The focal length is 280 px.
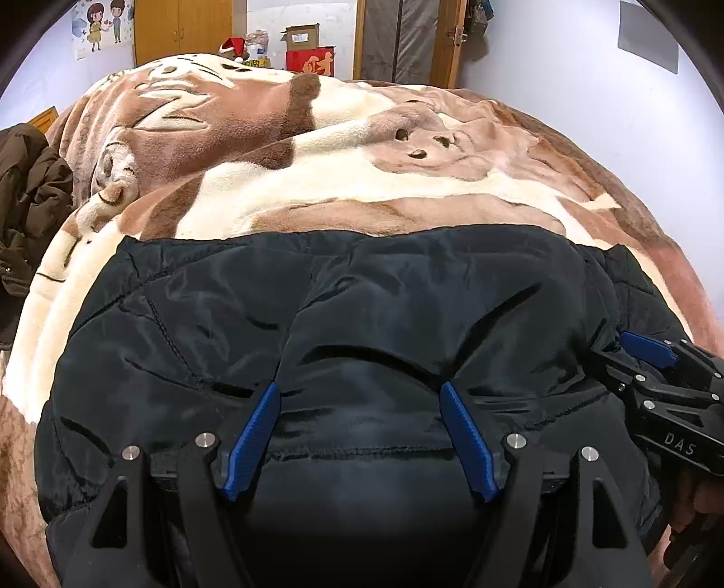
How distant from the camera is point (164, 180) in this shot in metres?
0.33

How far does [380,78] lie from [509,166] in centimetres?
262.2

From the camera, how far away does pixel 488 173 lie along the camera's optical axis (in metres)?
0.36

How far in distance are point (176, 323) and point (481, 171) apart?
435 mm

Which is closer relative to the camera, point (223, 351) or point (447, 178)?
point (223, 351)

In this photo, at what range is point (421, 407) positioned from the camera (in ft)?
0.39

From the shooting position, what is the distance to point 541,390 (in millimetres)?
121

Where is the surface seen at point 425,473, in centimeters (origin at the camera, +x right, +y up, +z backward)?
(2.7, -6.5, -9.5)

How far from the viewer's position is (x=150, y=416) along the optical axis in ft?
0.36

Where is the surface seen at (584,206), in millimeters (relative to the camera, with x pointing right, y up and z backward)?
(408, 189, -350)

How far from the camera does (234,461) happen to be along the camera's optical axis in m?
0.06

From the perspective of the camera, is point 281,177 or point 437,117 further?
point 437,117

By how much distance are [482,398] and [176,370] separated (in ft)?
0.53

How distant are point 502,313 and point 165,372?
186 mm

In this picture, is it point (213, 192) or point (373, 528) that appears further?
point (213, 192)

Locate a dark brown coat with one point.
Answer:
[27,213]

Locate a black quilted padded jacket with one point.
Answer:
(344, 308)

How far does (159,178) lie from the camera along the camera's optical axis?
0.32 metres

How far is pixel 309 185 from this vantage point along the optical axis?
0.31 metres

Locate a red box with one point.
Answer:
[312, 61]
